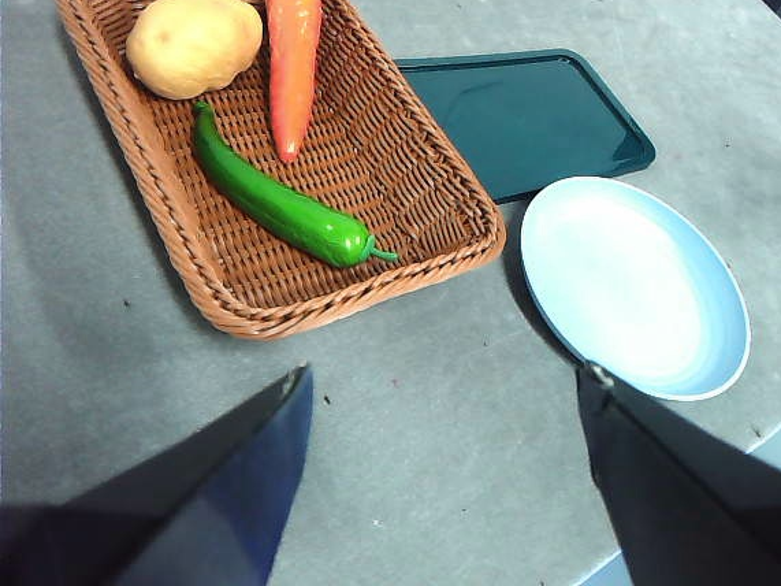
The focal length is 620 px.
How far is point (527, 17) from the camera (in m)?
0.687
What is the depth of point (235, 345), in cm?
35.4
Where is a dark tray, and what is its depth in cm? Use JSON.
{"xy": [534, 119], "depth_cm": 57.7}
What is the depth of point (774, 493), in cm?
7.8
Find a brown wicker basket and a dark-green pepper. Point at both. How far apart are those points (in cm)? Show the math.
Brown wicker basket: at (378, 160), depth ≈ 44.5 cm
Dark-green pepper: at (326, 233), depth ≈ 36.9 cm
Gap across the image ≈ 6.0 cm
Depth gap = 44.5 − 36.9 = 7.6 cm
Distance = √(gap across the image² + depth gap²) = √(6.0² + 7.6²) = 9.7 cm
